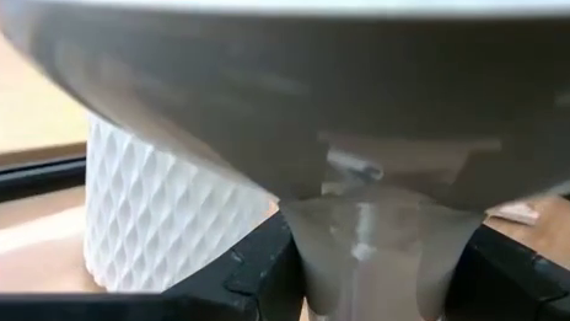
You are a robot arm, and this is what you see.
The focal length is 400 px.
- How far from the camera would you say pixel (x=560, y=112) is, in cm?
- ~4.8 centimetres
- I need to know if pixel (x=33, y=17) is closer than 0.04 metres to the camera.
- No
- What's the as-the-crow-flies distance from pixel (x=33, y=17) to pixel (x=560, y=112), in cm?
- ~7.3 centimetres
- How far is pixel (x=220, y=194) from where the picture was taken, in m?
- ~0.219 metres
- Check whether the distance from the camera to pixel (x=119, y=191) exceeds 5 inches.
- Yes
